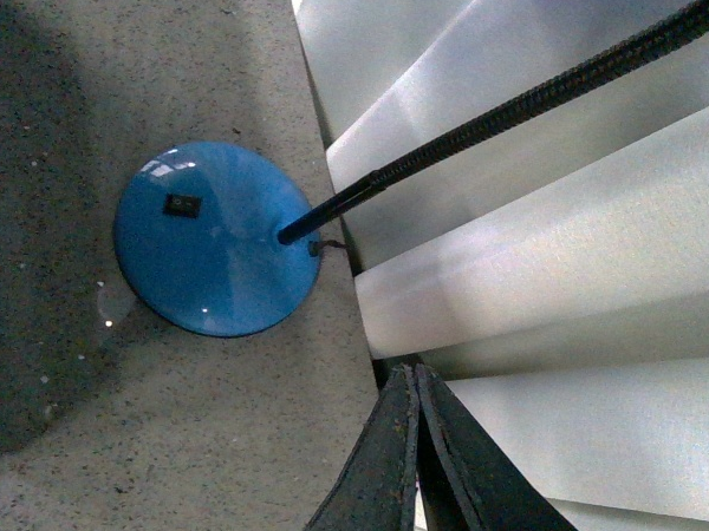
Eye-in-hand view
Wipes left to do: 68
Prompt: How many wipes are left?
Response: 68 wipes

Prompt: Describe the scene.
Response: A glossy blue disc with a long black stem rests on a speckled grey surface. Silvery ridged material fills the right side, and the dark tip of a gripper reaches in from the bottom.

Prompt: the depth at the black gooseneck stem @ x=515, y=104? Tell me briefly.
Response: Depth: 17.5 cm.

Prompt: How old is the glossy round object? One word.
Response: Unknown

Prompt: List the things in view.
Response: Round blue disc, black stem, silvery ridged panel, speckled surface, dark gripper

